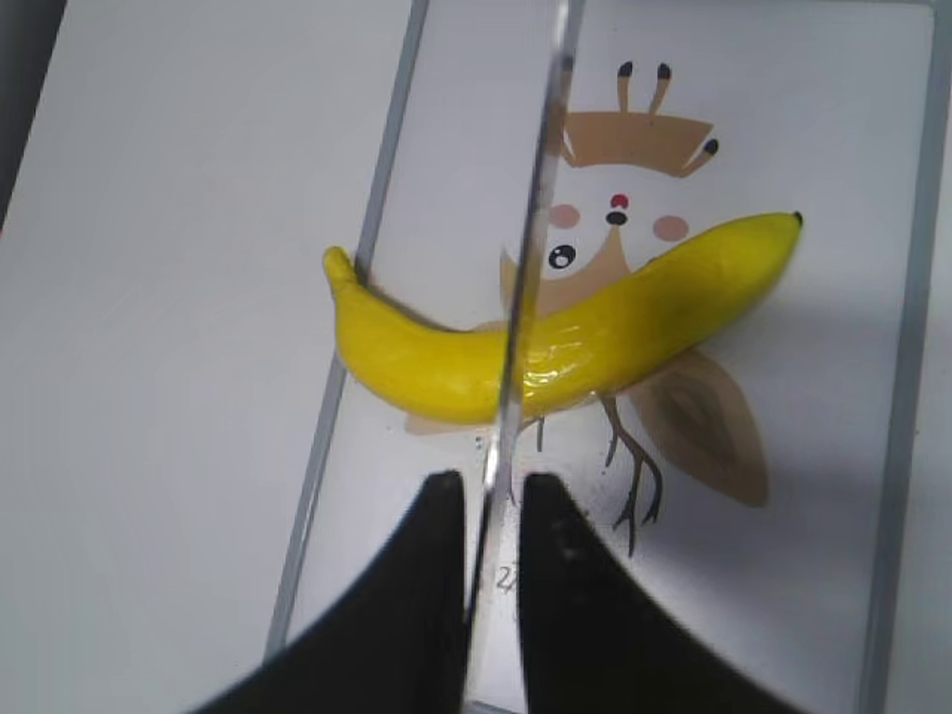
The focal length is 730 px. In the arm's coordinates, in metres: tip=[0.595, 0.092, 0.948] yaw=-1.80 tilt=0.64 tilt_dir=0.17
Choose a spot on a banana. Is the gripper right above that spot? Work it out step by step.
Banana: at (625, 320)
Spot straight below the gripper: (607, 519)
Offset right in the picture: about 0.012 m
Offset up in the picture: about 0.067 m
Picture right, in the arm's axes = (cos(yaw), sin(yaw)) = (cos(-1.80), sin(-1.80)) = (-0.227, -0.974)
Picture up, in the arm's axes = (-sin(yaw), cos(yaw)) = (0.974, -0.227)
Move = offset right * picture right + offset up * picture up = 0.012 * (-0.227, -0.974) + 0.067 * (0.974, -0.227) = (0.063, -0.027) m
Target = tip + move = (0.595, 0.092) + (0.063, -0.027) = (0.658, 0.065) m
Distance to move = sqrt(0.063^2 + (-0.027)^2) = 0.069 m
Lined up (within 0.02 m)? 0.069 >= 0.02, so no
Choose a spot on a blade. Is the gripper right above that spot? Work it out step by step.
Blade: at (543, 149)
Spot straight below the gripper: (607, 519)
Offset right in the picture: about -0.022 m
Offset up in the picture: about 0.151 m
Picture right, in the arm's axes = (cos(yaw), sin(yaw)) = (cos(-1.80), sin(-1.80)) = (-0.227, -0.974)
Picture up, in the arm's axes = (-sin(yaw), cos(yaw)) = (0.974, -0.227)
Move = offset right * picture right + offset up * picture up = -0.022 * (-0.227, -0.974) + 0.151 * (0.974, -0.227) = (0.152, -0.013) m
Target = tip + move = (0.595, 0.092) + (0.152, -0.013) = (0.747, 0.079) m
Distance to move = sqrt(0.152^2 + (-0.013)^2) = 0.153 m
Lined up (within 0.02 m)? 0.153 >= 0.02, so no
